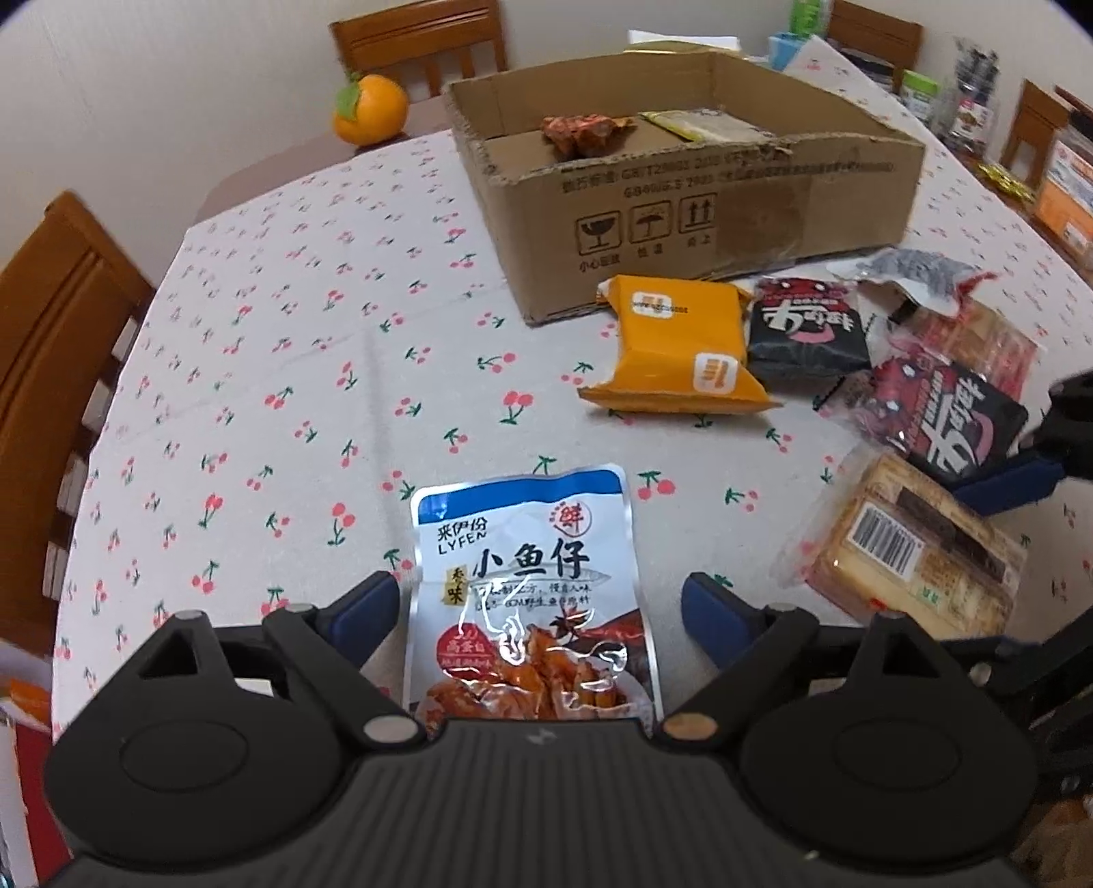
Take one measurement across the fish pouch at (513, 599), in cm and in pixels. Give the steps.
Physical span ≈ 7.4 cm
Opposite edges: (412, 600), (639, 598)
Span in pixels = sqrt((639 - 412)^2 + (600 - 598)^2) = 227 px
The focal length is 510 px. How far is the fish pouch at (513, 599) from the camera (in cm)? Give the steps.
Distance = focal length * physical span / span in pixels = 510 * 7.4 / 227 = 16.6 cm
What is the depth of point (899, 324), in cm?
20.9
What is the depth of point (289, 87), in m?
0.857
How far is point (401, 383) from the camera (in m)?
0.224
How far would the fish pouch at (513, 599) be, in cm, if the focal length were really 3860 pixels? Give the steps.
Distance = focal length * physical span / span in pixels = 3860 * 7.4 / 227 = 125.8 cm
